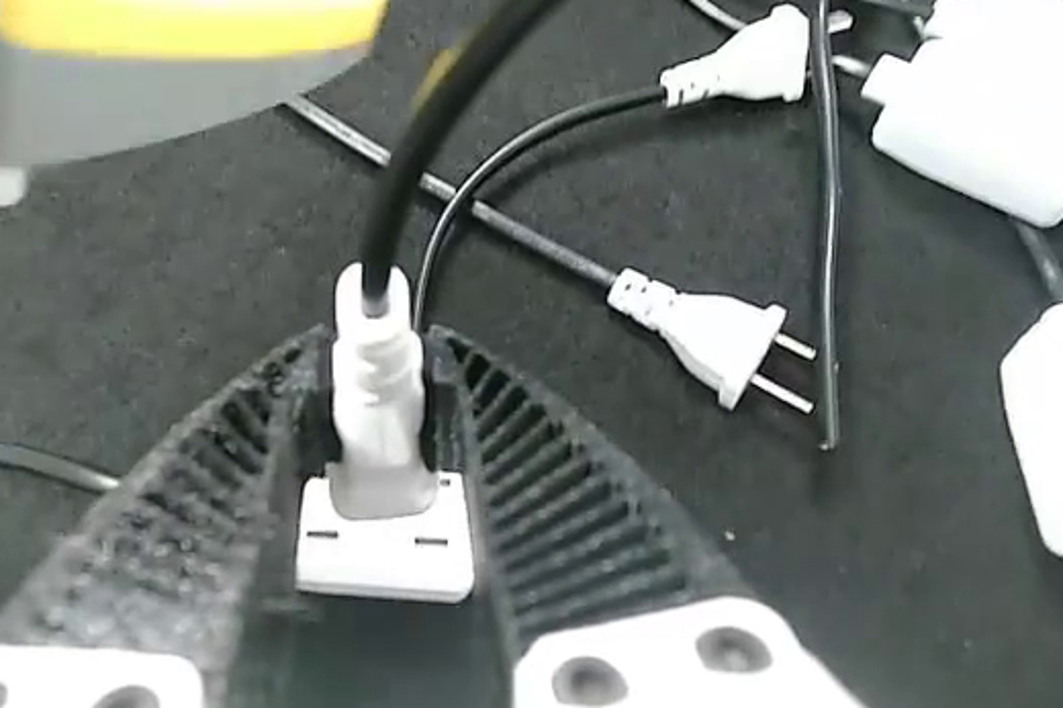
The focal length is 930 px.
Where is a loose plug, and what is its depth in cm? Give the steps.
Location: (710, 336)
Edges: (700, 382), (722, 294)
Apparent size = √((722 - 700)² + (382 - 294)²) = 91 px
Physical size ≈ 2.1 cm
Depth = focal length × physical size / apparent size = 930 × 2.1 / 91 = 21.5 cm
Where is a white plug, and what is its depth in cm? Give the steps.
Location: (379, 412)
Edges: (331, 394), (423, 385)
Apparent size = √((423 - 331)² + (394 - 385)²) = 92 px
Physical size ≈ 1.2 cm
Depth = focal length × physical size / apparent size = 930 × 1.2 / 92 = 12.1 cm
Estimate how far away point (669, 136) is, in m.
0.256
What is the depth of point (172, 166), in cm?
25.6
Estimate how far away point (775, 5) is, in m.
0.277
